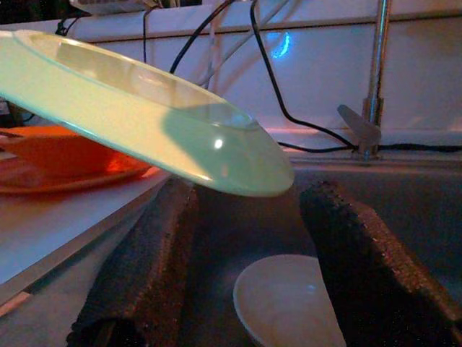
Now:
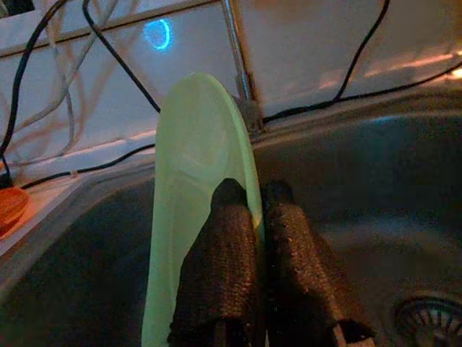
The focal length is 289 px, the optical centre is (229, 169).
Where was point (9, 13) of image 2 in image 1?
[181, 4]
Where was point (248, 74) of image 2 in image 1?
[379, 98]
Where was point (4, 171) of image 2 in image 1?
hidden
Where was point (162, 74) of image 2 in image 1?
[292, 79]
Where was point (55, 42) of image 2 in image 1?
[214, 33]
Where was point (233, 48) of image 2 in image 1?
[372, 70]
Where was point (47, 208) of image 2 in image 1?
hidden
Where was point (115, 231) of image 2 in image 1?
[218, 205]
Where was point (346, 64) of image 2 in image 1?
out of view
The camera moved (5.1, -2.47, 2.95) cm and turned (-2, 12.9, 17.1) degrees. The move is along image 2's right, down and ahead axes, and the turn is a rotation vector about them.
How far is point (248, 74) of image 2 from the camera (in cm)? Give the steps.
Match in image 1: (379, 98)
Lens distortion: small
Corrected for the turn = (379, 98) rotated by (2, -12.9, -17.1) degrees = (280, 64)
Parallax in x = 280 - 248 = 32 px
Pixels from centre = 280 - 229 = 51 px
Depth = (focal length * move right - pixels from centre * move ahead) / parallax = (289 * 5.1 - 51 * 2.95) / 32 = (1473.9 - 150.45) / 32 = 1323.45 / 32 = 41.4 cm
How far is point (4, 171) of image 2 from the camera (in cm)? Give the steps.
Match in image 1: hidden, so can't triangulate
Estimated depth ~ 46.2 cm
